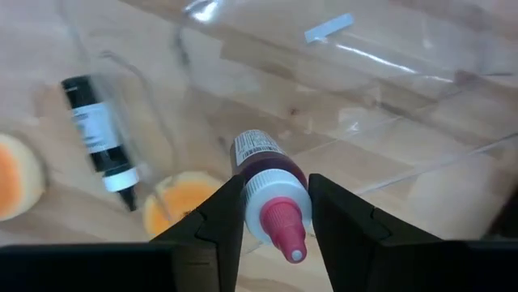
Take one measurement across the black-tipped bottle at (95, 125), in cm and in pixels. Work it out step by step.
Actual size ≈ 12.1 cm
Endpoints: (73, 77), (134, 209)
Size in pixels = √((134 - 73)² + (209 - 77)²) = 145 px
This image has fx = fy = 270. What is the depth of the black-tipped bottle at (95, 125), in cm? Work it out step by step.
Distance from the camera = focal length × actual size / size in pixels = 270 × 12.1 / 145 = 22.5 cm
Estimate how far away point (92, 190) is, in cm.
25.7
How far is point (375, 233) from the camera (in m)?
0.062
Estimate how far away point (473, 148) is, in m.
0.226
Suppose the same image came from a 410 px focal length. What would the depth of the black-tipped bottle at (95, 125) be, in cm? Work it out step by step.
Distance from the camera = focal length × actual size / size in pixels = 410 × 12.1 / 145 = 34.2 cm
